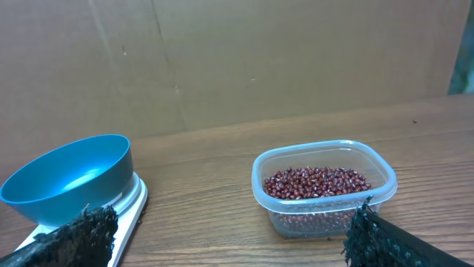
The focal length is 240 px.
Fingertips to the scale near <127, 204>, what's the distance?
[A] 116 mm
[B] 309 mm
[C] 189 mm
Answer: [B] 309 mm
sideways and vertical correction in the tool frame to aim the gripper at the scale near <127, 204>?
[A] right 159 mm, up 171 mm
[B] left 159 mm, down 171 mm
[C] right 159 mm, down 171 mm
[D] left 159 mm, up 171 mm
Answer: [B] left 159 mm, down 171 mm
